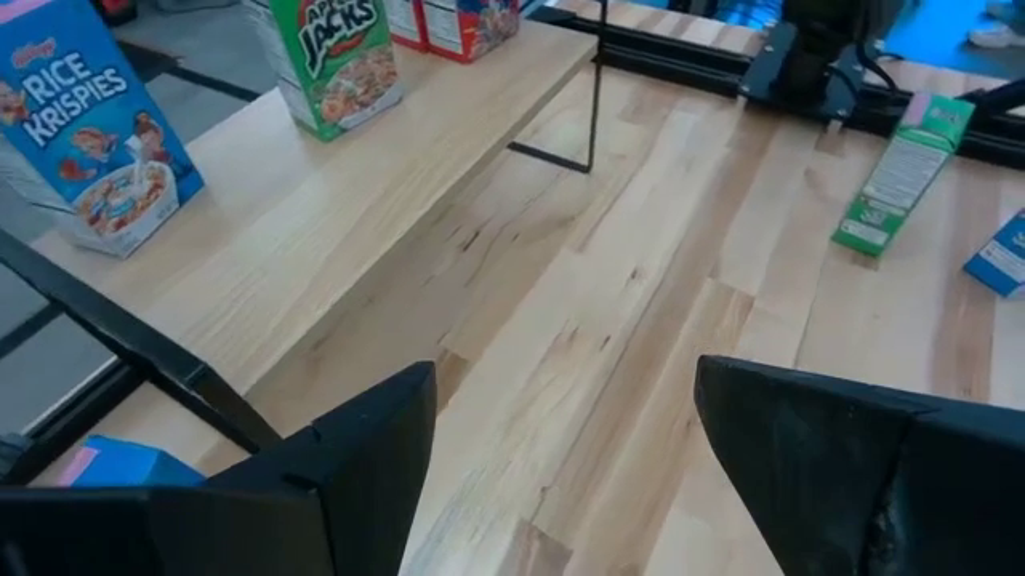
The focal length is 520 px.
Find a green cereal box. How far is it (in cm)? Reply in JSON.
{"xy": [934, 122], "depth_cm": 39.8}
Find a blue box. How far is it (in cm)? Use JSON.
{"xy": [98, 167], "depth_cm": 27.0}
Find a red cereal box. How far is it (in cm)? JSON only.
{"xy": [471, 24], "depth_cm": 39.0}
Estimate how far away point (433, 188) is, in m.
0.331
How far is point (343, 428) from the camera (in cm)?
7.4
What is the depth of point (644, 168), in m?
0.569
